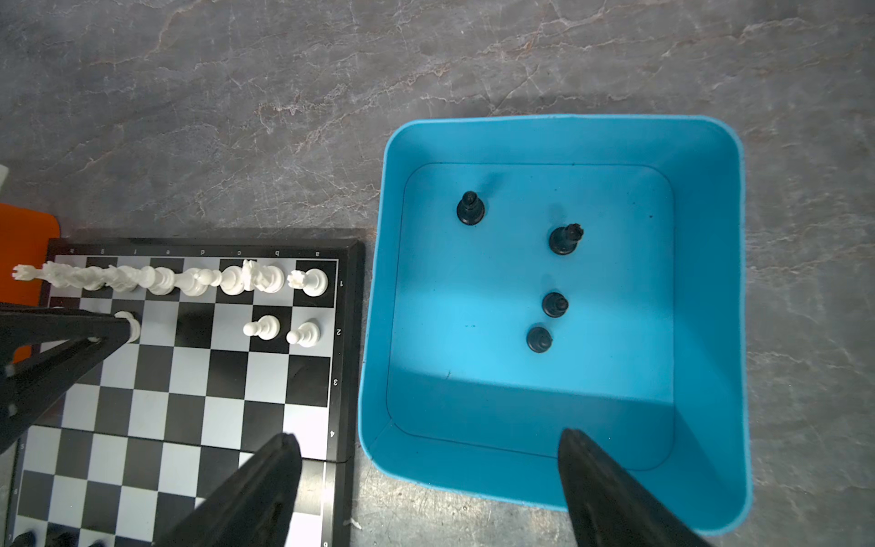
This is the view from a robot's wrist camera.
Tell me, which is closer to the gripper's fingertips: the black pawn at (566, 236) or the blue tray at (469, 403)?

The blue tray

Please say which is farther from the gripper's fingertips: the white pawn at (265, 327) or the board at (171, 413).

The board

